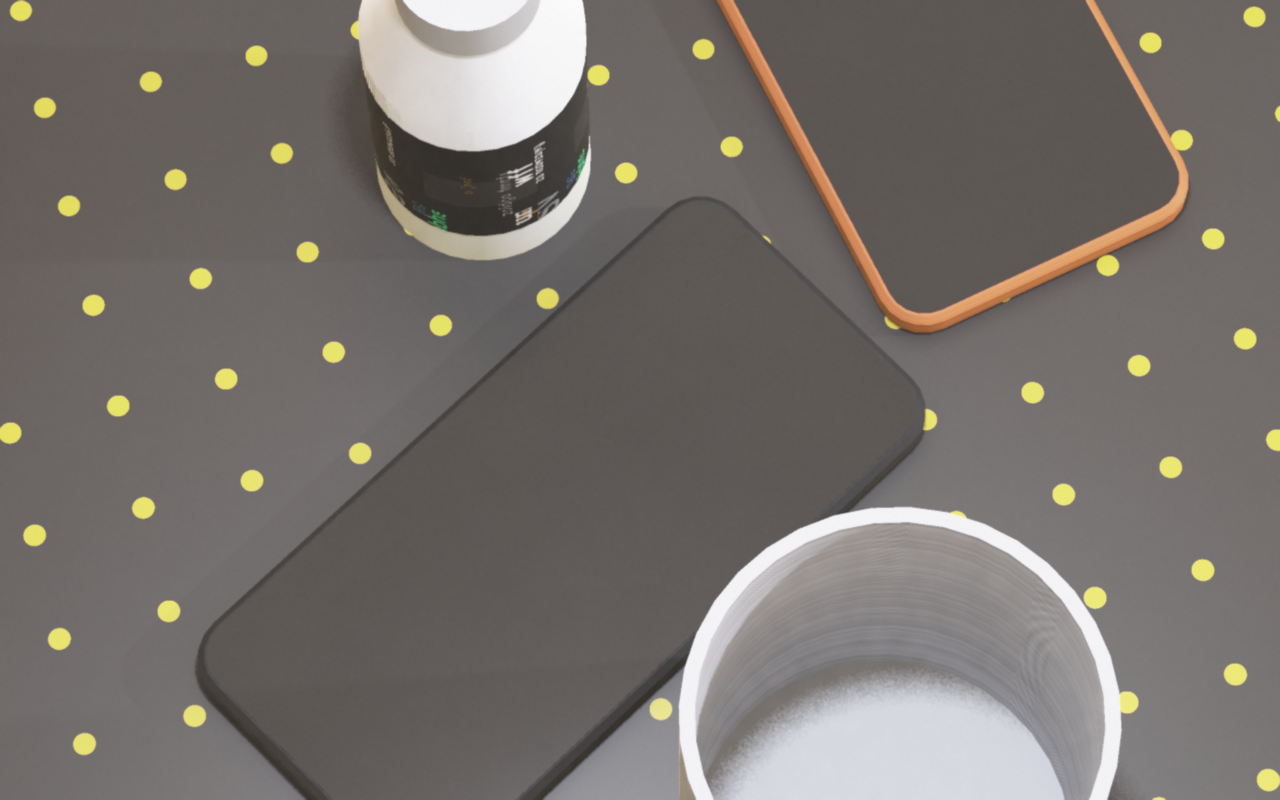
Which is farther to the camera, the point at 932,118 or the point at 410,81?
the point at 932,118

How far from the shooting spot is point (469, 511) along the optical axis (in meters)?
1.16

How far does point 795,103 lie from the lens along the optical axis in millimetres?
1185

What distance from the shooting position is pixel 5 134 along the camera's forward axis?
3.912 feet

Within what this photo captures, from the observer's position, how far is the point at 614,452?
115.9cm

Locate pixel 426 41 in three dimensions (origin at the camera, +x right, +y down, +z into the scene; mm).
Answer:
(-43, -72, 1094)

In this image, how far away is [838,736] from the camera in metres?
1.14

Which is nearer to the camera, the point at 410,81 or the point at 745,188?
the point at 410,81

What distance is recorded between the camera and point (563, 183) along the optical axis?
3.812ft

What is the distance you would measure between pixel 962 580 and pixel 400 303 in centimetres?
16.0

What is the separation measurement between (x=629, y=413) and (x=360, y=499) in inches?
2.37

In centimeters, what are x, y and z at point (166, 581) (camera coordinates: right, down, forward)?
(-10.1, 3.9, 115.9)

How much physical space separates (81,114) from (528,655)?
0.16m

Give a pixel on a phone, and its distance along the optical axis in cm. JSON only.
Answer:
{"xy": [564, 525], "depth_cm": 115.4}

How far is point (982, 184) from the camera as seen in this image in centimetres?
117.8

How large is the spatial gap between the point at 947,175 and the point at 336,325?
136 mm

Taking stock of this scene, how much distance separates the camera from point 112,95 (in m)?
1.20
